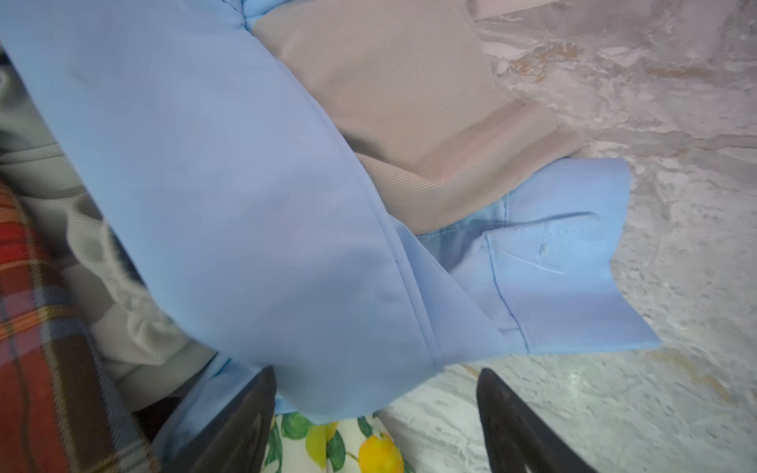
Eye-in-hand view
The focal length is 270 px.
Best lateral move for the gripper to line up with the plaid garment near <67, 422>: left.
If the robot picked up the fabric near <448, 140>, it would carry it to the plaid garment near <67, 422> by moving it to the left in the frame.
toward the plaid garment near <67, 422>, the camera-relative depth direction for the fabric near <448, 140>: closer
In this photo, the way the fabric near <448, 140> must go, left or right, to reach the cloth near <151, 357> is left.
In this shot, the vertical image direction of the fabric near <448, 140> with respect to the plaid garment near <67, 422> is up.
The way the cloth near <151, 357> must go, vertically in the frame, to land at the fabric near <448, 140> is up.
